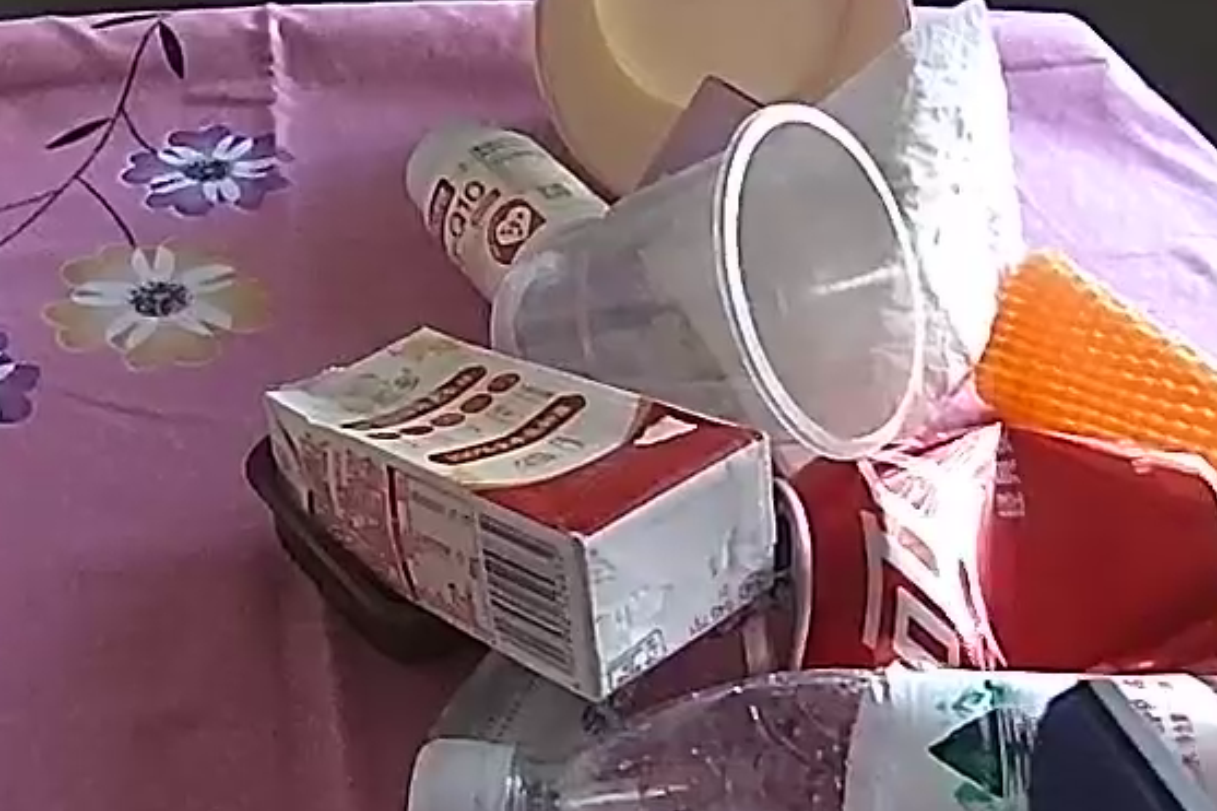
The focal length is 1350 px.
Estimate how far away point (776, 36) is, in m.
0.43
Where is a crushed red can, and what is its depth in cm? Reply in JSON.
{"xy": [1008, 565], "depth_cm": 27.4}
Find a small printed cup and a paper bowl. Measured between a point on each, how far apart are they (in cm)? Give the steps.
Small printed cup: pixel (494, 204), depth ≈ 40.3 cm
Paper bowl: pixel (713, 7), depth ≈ 43.0 cm
Difference across the image ≈ 10.0 cm
Depth difference = 43.0 - 40.3 = 2.7 cm
Total distance = √(difference across the image² + depth difference²) = √(10.0² + 2.7²) = 10.4 cm
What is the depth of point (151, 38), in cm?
53.8
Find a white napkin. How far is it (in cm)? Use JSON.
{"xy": [953, 138], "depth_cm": 33.9}
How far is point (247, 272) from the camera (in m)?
0.44
